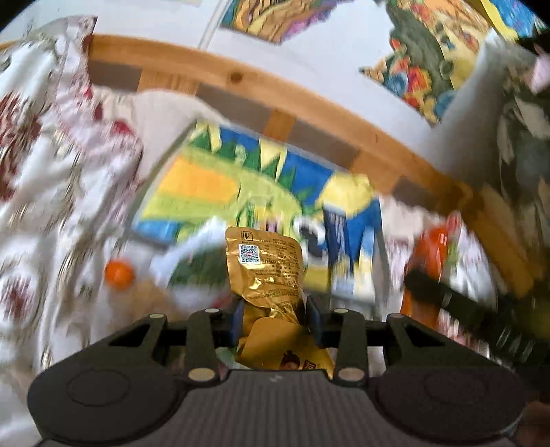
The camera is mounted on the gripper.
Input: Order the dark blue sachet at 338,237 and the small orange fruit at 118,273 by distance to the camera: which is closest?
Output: The small orange fruit, by the look of it.
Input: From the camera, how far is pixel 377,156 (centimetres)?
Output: 46.8 centimetres.
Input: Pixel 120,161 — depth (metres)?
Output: Approximately 0.275 metres.
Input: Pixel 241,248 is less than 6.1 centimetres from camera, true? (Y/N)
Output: N
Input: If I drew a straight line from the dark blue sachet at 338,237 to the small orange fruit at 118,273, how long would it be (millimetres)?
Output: The distance is about 310 millimetres.
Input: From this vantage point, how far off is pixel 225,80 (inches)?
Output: I'd estimate 14.6 inches.
